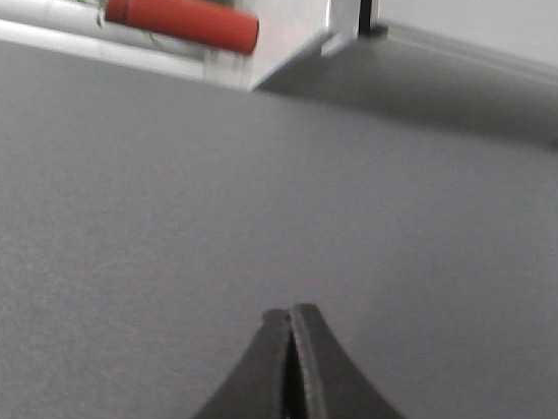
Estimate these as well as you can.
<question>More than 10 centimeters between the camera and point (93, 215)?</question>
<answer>yep</answer>
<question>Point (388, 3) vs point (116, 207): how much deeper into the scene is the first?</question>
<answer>24.1 centimeters</answer>
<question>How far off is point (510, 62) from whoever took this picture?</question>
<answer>66.0 centimeters</answer>
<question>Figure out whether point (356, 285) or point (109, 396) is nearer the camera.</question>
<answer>point (109, 396)</answer>
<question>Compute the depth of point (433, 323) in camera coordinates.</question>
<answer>34.5 centimeters</answer>
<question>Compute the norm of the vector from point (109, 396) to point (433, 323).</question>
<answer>21.4 centimeters</answer>
